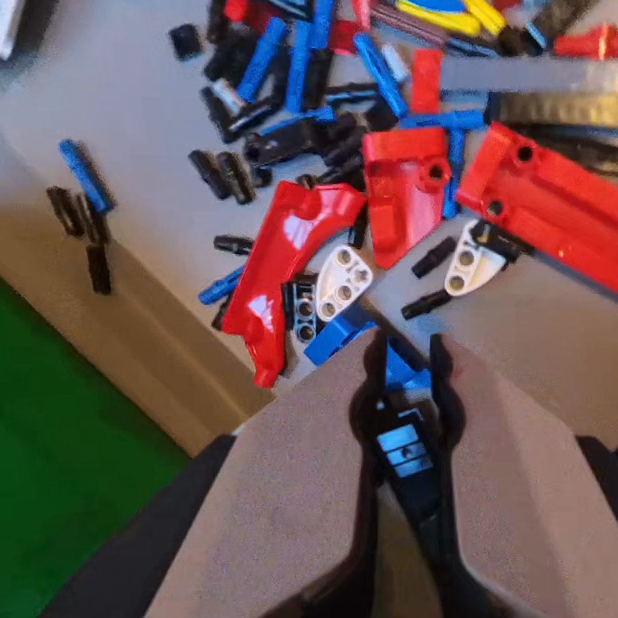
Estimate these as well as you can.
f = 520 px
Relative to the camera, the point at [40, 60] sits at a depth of 20.5 cm.
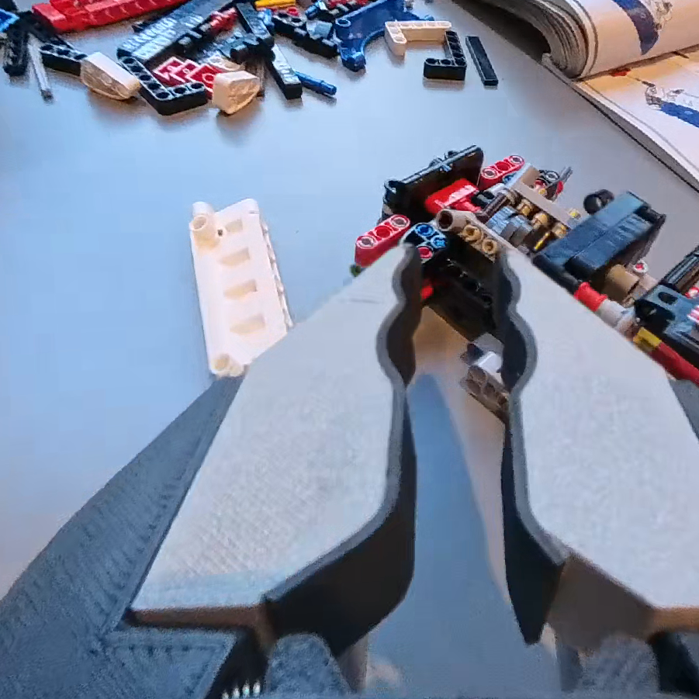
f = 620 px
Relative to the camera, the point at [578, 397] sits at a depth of 8.7 cm.
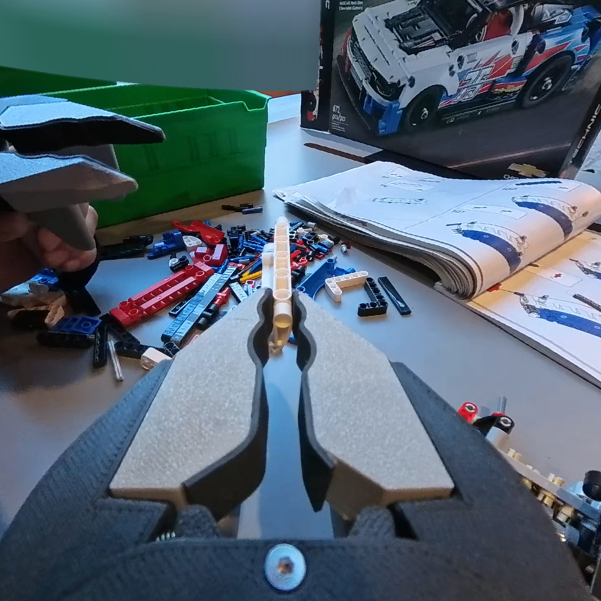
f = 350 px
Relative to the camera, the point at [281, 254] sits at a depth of 16.7 cm.
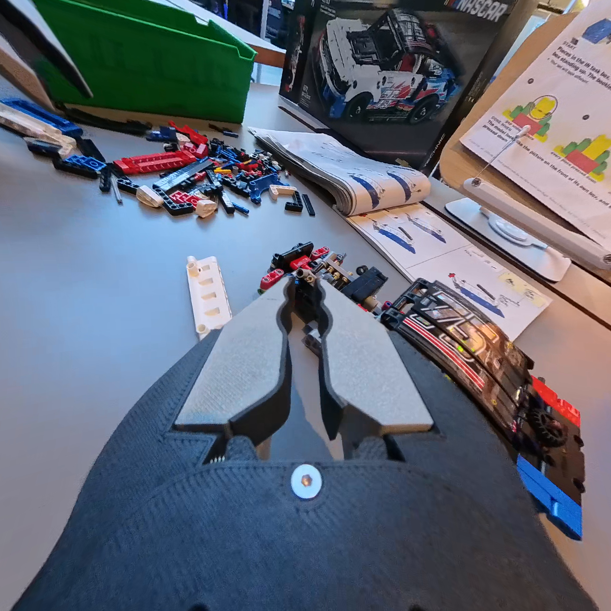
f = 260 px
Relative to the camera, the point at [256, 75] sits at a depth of 184.6 cm.
